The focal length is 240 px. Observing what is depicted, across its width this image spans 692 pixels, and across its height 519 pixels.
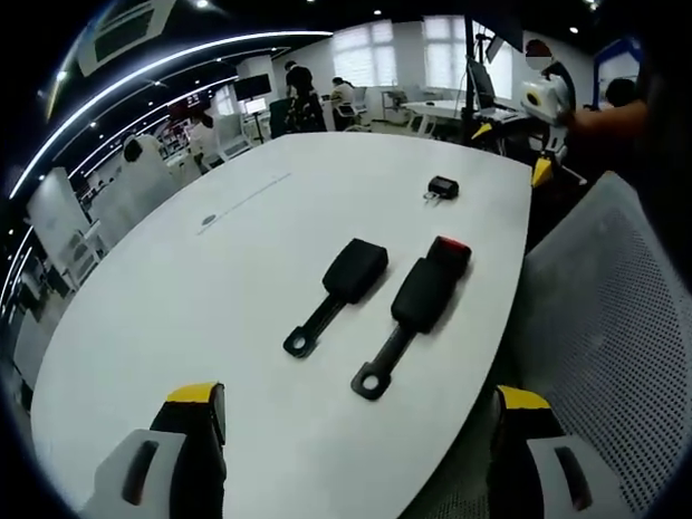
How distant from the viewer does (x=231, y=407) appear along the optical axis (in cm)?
18.7

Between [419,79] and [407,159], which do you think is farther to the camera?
[419,79]

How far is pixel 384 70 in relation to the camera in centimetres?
317.5

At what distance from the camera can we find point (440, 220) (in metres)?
0.350

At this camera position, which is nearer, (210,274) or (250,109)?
(210,274)

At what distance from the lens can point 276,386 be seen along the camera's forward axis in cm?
20.3

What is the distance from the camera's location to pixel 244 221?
1.451 feet

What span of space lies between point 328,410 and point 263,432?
69 millimetres

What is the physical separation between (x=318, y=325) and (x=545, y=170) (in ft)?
1.242

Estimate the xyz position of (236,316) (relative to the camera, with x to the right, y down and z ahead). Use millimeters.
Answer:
(-142, 71, 275)

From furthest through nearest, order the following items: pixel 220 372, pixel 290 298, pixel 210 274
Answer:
pixel 210 274 > pixel 290 298 > pixel 220 372

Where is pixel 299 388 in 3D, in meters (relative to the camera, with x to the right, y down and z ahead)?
(-0.046, 0.123, 0.199)

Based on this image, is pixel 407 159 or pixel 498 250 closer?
pixel 498 250

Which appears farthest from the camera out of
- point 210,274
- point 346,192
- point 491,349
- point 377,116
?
point 377,116

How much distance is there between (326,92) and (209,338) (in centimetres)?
479.9

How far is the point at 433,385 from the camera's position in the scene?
181mm

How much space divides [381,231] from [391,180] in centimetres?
17.8

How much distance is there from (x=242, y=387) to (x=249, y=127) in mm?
3412

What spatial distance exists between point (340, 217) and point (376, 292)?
172 millimetres

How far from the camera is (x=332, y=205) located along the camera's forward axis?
1.393ft

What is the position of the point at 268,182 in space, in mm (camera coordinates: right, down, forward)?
(-203, -202, 572)

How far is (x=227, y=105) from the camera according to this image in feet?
10.039

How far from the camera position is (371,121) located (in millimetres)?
3646
